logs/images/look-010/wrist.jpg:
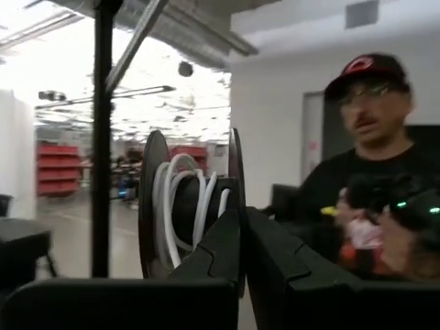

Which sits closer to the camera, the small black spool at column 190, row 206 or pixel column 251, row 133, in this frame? small black spool at column 190, row 206
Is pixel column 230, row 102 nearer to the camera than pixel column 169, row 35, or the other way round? pixel column 169, row 35
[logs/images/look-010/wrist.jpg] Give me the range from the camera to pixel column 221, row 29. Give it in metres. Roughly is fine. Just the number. 3.2
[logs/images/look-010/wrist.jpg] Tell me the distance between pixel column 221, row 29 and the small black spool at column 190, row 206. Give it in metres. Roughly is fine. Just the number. 3.4
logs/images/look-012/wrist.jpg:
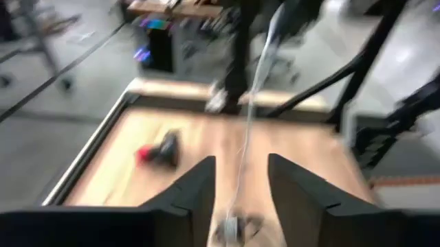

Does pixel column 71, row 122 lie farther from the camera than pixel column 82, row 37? no
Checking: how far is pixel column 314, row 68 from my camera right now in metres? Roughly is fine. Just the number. 3.0
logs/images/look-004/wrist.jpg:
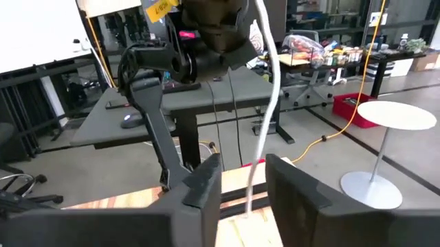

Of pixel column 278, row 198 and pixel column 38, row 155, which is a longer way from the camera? pixel column 38, row 155
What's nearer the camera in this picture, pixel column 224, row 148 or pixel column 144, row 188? pixel column 144, row 188
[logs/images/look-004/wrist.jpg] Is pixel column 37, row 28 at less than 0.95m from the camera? no
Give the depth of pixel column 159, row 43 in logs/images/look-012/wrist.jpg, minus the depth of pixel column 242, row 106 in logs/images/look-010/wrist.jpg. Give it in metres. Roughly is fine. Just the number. -1.4
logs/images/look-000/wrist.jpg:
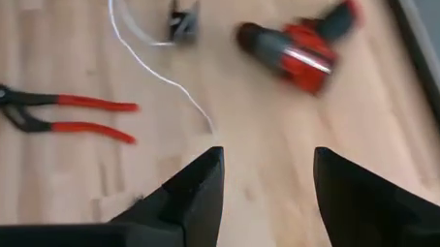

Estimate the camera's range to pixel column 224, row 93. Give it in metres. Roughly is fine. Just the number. 0.5
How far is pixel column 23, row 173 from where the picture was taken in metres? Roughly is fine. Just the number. 0.4
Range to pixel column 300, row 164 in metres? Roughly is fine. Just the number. 0.4
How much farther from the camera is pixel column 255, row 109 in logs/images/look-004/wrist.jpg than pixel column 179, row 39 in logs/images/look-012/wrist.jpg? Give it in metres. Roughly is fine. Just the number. 0.9
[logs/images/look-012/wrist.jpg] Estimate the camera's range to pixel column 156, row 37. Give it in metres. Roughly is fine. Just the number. 2.4
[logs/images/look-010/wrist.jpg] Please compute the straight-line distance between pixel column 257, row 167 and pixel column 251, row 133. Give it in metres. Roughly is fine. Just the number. 0.5
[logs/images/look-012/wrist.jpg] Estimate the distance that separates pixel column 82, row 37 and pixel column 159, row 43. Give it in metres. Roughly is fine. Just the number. 1.8
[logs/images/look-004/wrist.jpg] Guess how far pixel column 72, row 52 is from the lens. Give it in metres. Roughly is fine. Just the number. 2.5
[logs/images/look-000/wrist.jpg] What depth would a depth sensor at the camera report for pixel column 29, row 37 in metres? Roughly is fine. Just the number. 0.5
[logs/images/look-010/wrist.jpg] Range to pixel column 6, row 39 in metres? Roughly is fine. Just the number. 3.7
